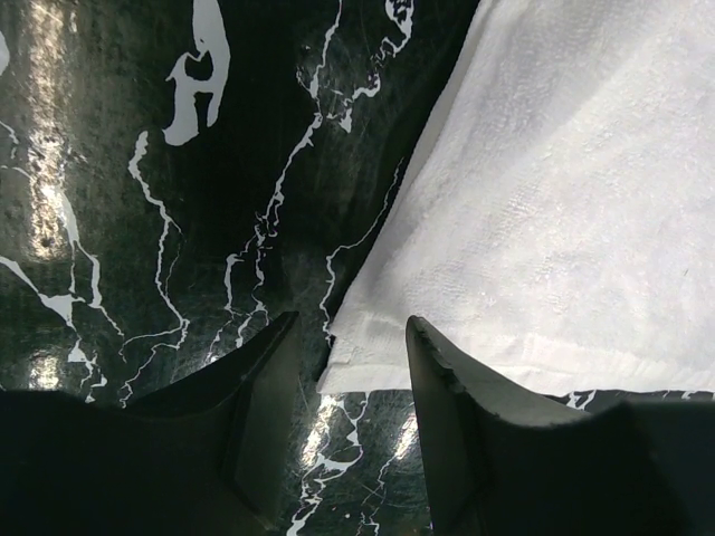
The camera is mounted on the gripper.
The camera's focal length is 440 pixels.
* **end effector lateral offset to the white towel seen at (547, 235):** Right 3.1 inches.
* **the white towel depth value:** 6.9 inches.
